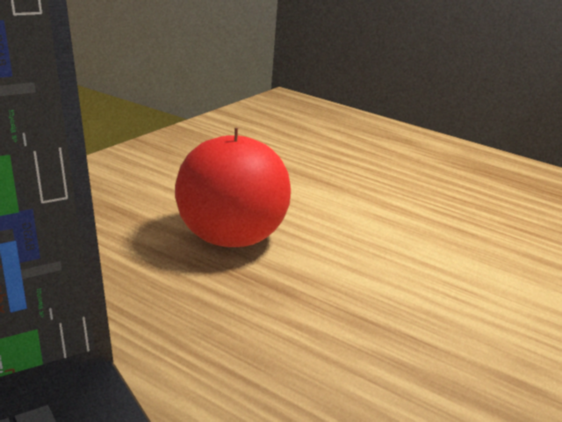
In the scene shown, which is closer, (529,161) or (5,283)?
(5,283)

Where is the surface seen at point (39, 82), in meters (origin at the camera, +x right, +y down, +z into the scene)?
(-0.115, -0.061, 0.347)

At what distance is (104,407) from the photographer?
0.36 meters

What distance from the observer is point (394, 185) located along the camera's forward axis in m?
0.66

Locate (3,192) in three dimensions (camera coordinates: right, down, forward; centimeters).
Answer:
(-13.3, -0.9, 34.7)

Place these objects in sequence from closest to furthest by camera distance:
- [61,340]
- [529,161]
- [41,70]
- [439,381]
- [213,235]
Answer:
[41,70], [61,340], [439,381], [213,235], [529,161]

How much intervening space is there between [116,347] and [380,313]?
6.66 inches

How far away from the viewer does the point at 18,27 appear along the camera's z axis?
33.8 centimetres

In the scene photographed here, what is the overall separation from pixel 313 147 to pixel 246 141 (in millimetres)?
218

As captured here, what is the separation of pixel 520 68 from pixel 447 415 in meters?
0.43

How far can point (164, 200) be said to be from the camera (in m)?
0.59

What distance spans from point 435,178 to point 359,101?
0.19 meters

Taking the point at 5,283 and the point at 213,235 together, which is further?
the point at 213,235

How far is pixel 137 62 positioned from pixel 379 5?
2462mm

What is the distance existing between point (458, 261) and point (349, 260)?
8.3 cm

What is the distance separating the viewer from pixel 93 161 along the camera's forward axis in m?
0.65

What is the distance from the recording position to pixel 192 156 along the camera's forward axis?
509mm

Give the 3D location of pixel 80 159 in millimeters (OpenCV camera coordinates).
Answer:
(-101, -26, 365)

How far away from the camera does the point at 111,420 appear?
0.35m

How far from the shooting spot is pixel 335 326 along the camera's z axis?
45.6 cm

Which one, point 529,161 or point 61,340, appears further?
point 529,161

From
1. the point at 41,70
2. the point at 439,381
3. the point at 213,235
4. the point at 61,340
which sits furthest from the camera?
the point at 213,235

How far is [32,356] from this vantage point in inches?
14.53
